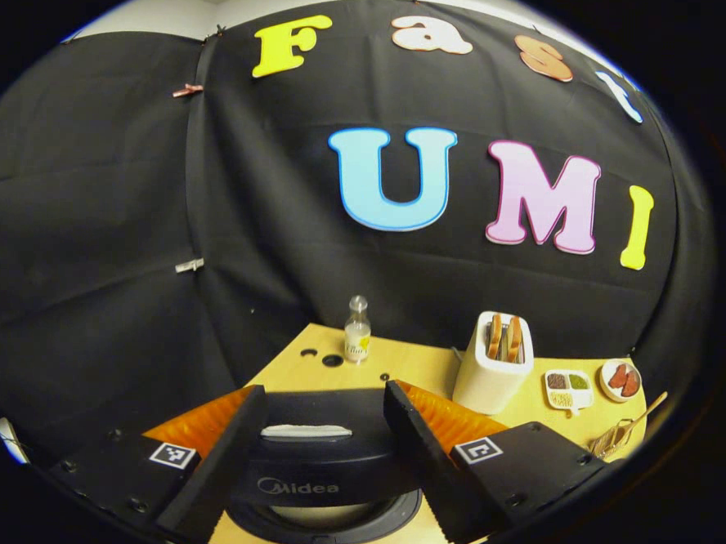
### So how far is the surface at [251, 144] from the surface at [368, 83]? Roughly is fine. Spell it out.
Forty-one centimetres

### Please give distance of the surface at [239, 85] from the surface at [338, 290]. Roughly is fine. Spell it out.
Eighty-seven centimetres

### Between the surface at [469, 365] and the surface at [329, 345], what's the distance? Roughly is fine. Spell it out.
Thirty-eight centimetres

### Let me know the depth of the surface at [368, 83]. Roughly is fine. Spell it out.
Fifty-four centimetres

